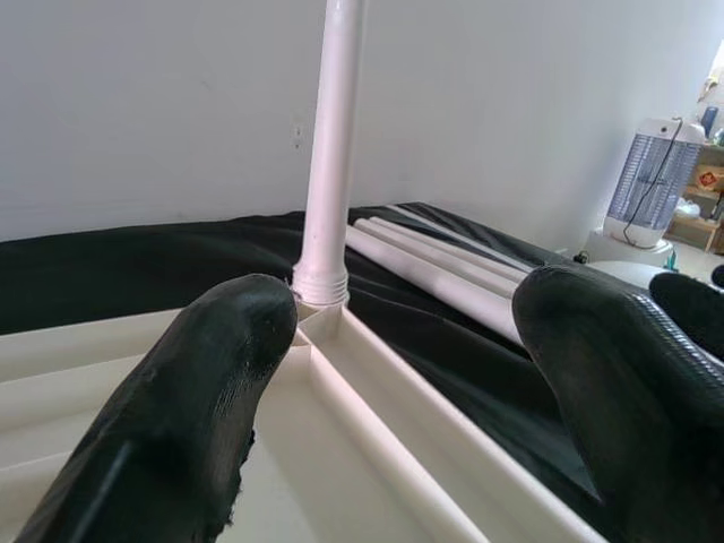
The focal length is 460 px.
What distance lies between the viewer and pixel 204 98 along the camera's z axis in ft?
1.962

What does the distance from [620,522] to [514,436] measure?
0.276 meters

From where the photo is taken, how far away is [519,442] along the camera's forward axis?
12.54 inches

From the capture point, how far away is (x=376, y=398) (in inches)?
13.55

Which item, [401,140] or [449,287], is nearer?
[449,287]

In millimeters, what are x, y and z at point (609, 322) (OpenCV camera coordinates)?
(38, 8, 72)

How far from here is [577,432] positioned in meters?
0.079

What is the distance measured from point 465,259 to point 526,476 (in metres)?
0.307

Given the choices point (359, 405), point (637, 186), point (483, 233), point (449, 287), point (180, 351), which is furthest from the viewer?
point (637, 186)

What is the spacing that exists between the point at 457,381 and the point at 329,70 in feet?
0.887

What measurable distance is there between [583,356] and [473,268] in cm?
44.4

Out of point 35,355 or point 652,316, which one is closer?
point 652,316

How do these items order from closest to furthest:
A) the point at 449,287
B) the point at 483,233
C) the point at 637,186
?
the point at 449,287, the point at 483,233, the point at 637,186

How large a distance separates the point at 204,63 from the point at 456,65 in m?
0.449

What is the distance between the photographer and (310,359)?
351mm

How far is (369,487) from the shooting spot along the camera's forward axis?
0.907ft

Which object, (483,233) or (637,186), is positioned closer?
(483,233)

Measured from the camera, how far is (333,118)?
372 mm

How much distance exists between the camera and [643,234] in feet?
4.449

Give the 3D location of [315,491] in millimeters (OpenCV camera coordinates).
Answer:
(-31, 130, 269)

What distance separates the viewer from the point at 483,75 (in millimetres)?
861

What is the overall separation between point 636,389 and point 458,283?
0.426 m

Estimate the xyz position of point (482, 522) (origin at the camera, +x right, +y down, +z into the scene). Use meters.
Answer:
(0.064, 0.139, 0.253)
